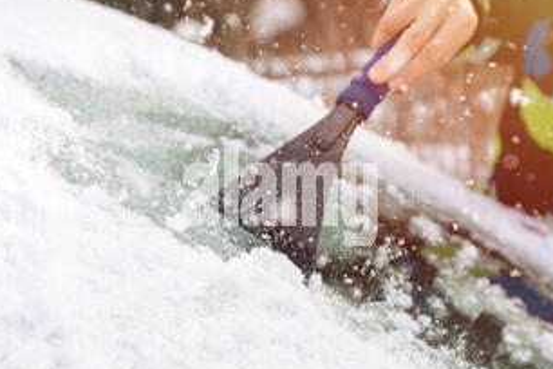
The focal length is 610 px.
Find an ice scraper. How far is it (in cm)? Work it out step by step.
Location: (293, 170)
Edges: (259, 237), (396, 37)
Apparent size = √((396 - 259)² + (237 - 37)²) = 242 px
True size ≈ 20.0 cm
Distance from the camera = focal length · true size / apparent size = 610 · 20.0 / 242 = 50.4 cm
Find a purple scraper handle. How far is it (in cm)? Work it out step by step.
Location: (365, 85)
Edges: (356, 105), (400, 35)
Apparent size = √((400 - 356)² + (105 - 35)²) = 83 px
True size ≈ 7.5 cm
Distance from the camera = focal length · true size / apparent size = 610 · 7.5 / 83 = 55.1 cm
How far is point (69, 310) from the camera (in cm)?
33.1
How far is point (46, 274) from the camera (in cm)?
34.3
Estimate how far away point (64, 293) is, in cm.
33.7
